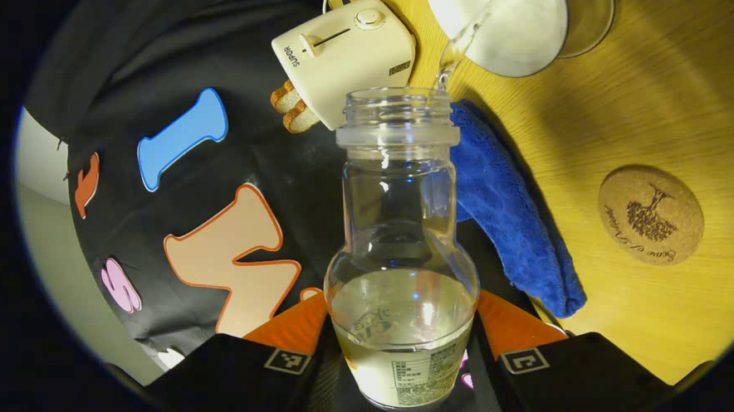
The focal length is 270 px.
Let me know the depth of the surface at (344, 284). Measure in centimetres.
9.5 centimetres.
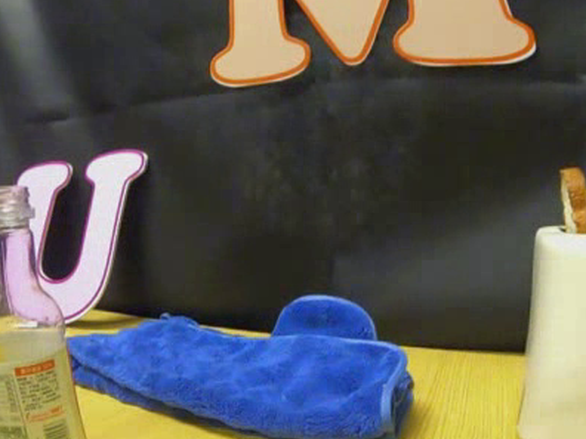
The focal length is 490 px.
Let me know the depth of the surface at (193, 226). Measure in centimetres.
63.0 centimetres.
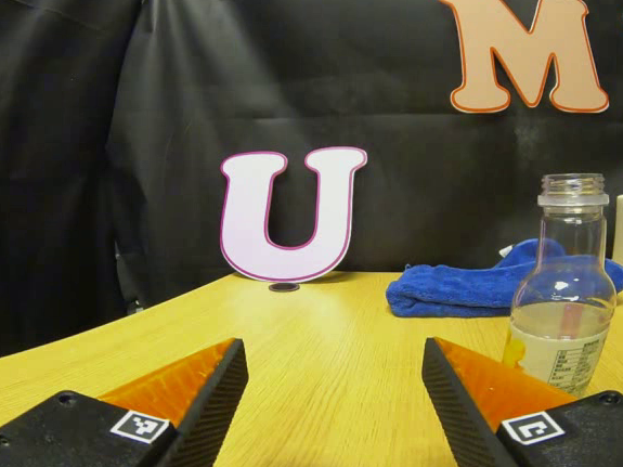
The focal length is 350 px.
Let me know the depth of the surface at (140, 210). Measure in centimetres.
81.6 centimetres.
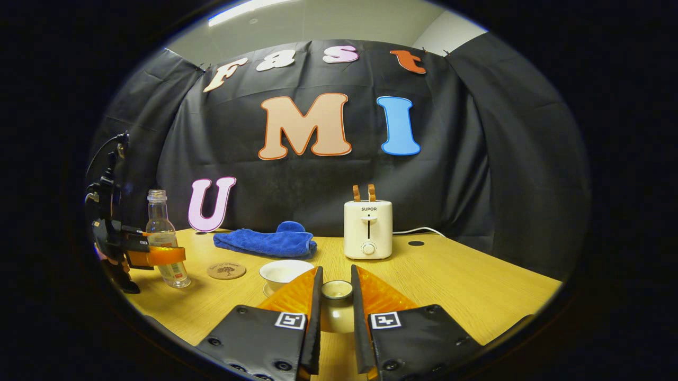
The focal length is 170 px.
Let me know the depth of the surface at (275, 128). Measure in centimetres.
63.4 centimetres.
